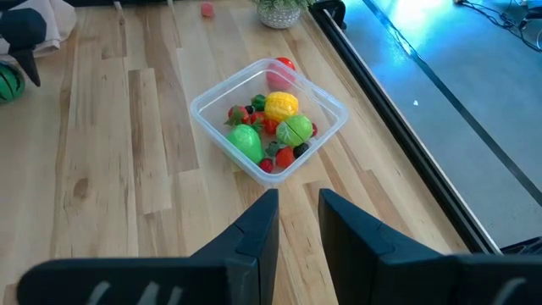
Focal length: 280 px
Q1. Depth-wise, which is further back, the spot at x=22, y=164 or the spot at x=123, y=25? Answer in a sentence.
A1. The spot at x=123, y=25 is further.

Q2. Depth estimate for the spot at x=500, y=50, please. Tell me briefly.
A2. Close to 242 cm.

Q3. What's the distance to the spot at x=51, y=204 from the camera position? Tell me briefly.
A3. About 35 cm.

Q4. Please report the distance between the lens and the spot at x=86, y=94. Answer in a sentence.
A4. I'd say 45 cm.

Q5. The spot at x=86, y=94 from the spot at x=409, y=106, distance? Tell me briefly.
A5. Roughly 194 cm.

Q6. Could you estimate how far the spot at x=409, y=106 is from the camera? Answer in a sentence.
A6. I'd estimate 190 cm.

